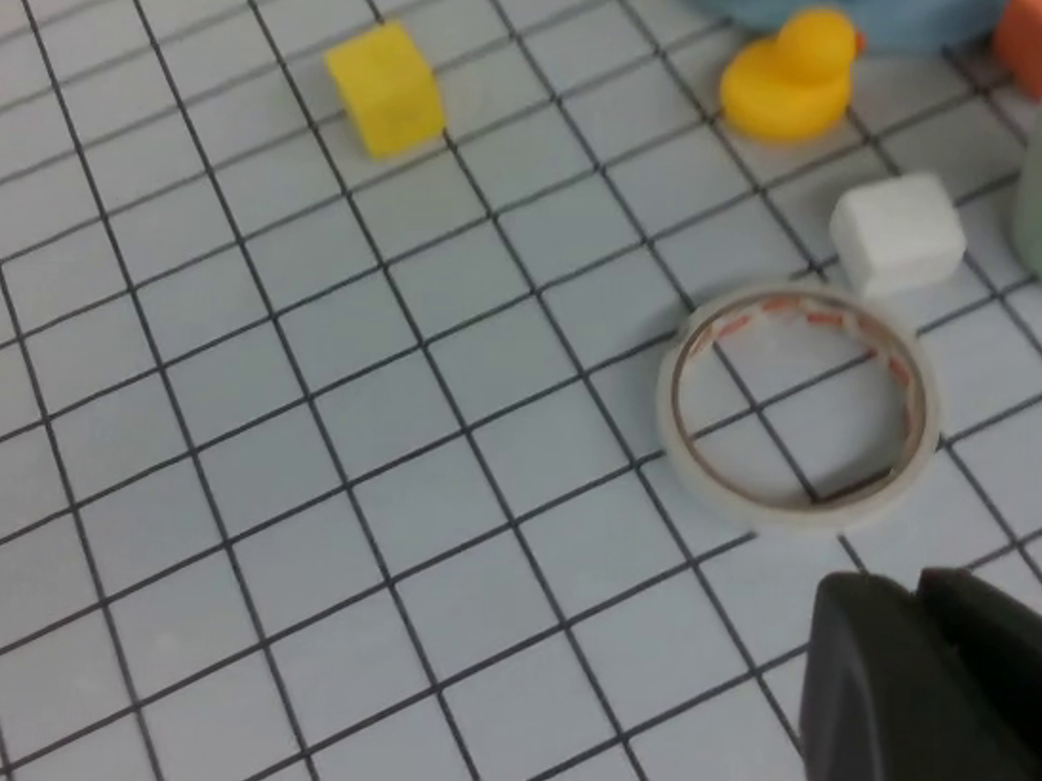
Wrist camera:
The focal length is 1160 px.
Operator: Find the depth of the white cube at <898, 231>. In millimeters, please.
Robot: 402 mm
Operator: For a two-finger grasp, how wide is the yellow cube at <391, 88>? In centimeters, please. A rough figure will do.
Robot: 4 cm
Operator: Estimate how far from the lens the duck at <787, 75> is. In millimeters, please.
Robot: 444 mm
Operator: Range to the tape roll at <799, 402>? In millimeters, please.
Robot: 406 mm
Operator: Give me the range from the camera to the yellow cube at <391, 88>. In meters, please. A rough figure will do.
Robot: 0.47 m
